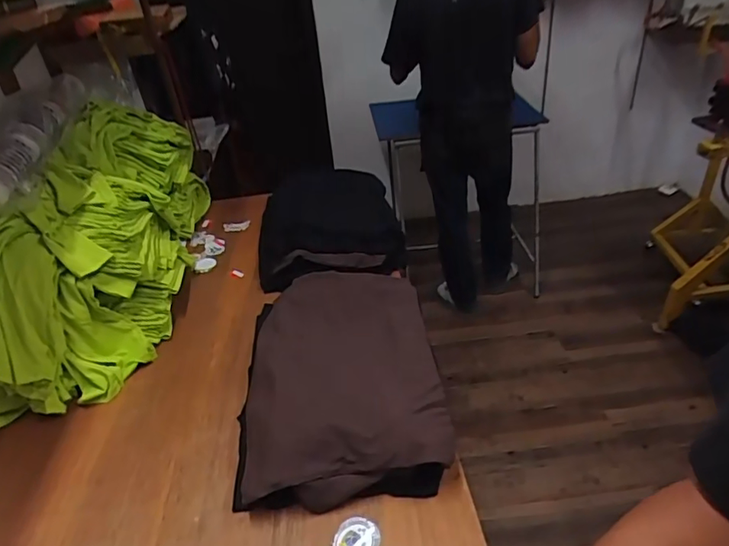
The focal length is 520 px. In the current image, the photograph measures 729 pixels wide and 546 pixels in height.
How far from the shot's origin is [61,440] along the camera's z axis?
916 mm

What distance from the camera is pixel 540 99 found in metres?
2.45

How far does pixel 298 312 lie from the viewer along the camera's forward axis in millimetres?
1037

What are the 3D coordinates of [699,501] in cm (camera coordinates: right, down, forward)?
(24.3, 16.6, 37.9)

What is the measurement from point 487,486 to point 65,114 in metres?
1.59

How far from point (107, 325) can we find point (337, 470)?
598 millimetres

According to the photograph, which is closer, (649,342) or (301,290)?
(301,290)

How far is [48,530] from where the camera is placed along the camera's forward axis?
0.79 metres

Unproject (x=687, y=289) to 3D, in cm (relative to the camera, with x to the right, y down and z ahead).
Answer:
(131.5, 6.8, 212.7)

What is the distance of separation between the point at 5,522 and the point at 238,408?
387mm

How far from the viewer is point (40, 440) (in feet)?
3.05

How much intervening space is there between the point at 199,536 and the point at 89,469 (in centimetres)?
25.1

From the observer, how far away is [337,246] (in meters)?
1.26

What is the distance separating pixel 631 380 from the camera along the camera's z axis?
6.688ft

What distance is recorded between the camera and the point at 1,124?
42.88 inches

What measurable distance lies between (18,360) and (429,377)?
73.2cm

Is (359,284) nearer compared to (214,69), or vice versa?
(359,284)

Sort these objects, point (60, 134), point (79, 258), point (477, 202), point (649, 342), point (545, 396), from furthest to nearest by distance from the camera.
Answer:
point (477, 202) → point (649, 342) → point (545, 396) → point (60, 134) → point (79, 258)

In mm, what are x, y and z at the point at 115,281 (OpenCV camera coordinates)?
(-501, 18, 1033)

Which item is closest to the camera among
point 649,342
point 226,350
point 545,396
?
point 226,350

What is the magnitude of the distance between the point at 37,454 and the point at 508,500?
51.56 inches

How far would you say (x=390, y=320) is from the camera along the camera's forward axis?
3.488 feet
